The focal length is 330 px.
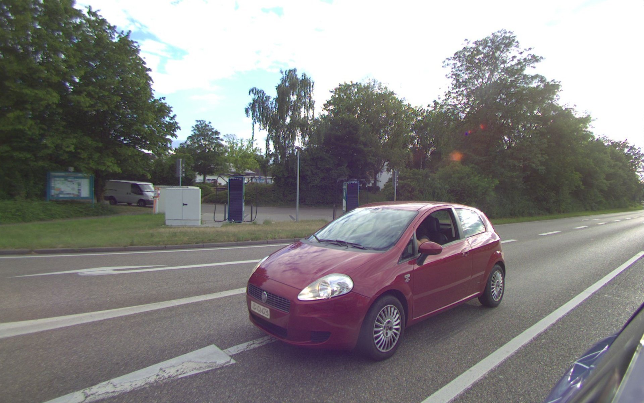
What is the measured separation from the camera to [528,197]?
3417 cm

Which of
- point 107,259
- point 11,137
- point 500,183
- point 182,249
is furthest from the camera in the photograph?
point 500,183

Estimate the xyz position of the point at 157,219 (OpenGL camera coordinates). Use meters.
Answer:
(-7.87, -1.05, -16.36)

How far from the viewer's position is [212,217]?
63.9ft

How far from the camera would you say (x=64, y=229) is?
12466mm

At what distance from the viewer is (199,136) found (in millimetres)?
45820

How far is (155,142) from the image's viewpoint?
71.6ft

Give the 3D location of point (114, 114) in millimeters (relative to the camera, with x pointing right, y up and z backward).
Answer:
(-12055, 4753, -19745)

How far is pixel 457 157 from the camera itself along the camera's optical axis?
34.2 meters

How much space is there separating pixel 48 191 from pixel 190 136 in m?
29.1

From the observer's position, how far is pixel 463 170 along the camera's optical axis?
2808 centimetres

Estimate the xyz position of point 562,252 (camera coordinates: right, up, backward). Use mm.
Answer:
(6966, -1500, -9487)

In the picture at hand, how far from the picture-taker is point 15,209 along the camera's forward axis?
15.3 m

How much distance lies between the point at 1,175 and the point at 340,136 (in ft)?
89.5

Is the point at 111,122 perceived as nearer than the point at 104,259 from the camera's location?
No

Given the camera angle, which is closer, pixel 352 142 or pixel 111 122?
pixel 111 122

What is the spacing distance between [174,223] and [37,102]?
30.0 feet

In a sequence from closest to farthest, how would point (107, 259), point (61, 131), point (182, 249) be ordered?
point (107, 259) → point (182, 249) → point (61, 131)

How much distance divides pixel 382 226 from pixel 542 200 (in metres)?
42.0

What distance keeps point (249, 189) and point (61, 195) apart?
18.2 meters

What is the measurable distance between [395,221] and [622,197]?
3736 inches

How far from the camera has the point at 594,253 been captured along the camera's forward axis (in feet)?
30.9

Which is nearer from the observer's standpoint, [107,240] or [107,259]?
[107,259]
